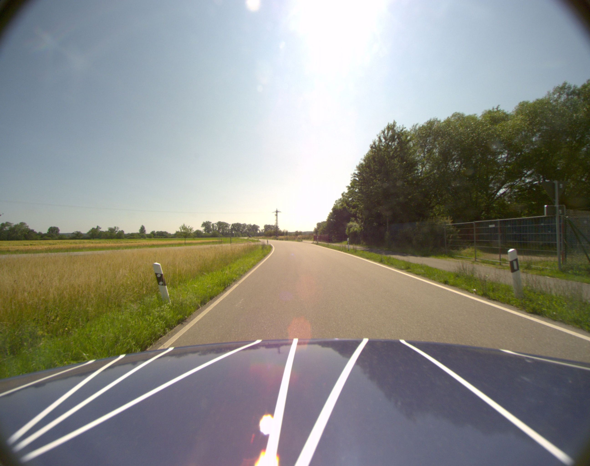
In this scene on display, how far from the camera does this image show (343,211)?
111 ft

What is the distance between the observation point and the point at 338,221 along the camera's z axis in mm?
34639

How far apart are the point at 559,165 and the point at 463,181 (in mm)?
13425

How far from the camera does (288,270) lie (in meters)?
9.57

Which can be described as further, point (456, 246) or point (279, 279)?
point (456, 246)

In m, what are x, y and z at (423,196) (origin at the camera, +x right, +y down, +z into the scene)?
(12.62, -3.91, 20.62)

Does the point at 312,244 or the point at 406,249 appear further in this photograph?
the point at 312,244

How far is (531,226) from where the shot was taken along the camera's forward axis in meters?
19.6

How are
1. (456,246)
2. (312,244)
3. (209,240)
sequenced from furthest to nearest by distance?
(209,240) → (312,244) → (456,246)

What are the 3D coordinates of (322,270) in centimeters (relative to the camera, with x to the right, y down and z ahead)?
(120, 157, 933)

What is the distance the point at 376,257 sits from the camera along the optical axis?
41.5ft

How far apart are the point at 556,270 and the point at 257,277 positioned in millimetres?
9936

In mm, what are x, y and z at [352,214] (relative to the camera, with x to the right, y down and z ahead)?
(9279, -3395, 34381)

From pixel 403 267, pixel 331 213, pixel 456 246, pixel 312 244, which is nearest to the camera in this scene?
pixel 403 267

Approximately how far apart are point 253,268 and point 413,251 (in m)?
11.7

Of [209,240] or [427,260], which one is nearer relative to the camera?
[427,260]

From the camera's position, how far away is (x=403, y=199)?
795 inches

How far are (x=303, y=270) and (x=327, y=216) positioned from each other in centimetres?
2727

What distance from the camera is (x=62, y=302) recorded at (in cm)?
413

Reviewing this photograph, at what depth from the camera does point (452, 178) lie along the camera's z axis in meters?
22.1

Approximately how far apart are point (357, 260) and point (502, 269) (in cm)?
610

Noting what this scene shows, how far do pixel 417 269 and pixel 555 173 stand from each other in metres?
22.3

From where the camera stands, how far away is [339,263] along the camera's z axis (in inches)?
435
